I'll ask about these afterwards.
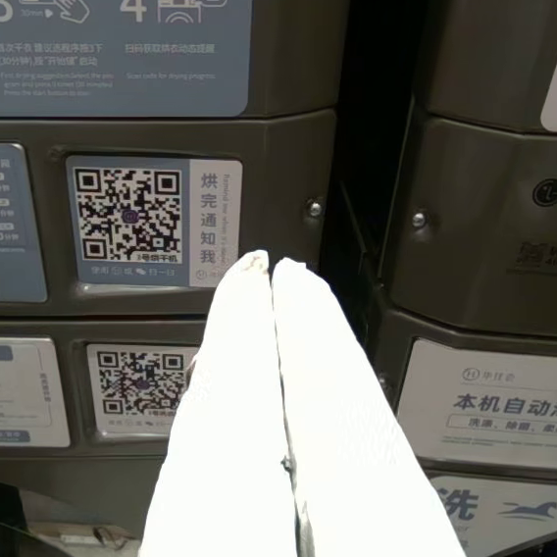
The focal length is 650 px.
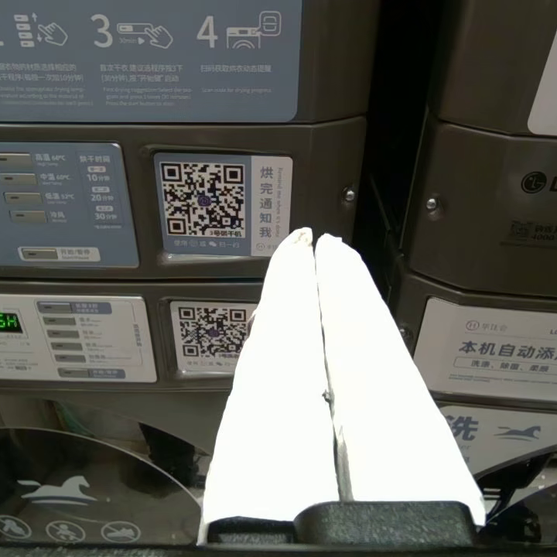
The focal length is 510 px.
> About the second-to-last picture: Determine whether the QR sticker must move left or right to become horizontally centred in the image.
Right
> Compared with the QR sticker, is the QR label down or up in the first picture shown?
Down
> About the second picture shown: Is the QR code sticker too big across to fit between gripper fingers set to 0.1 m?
No
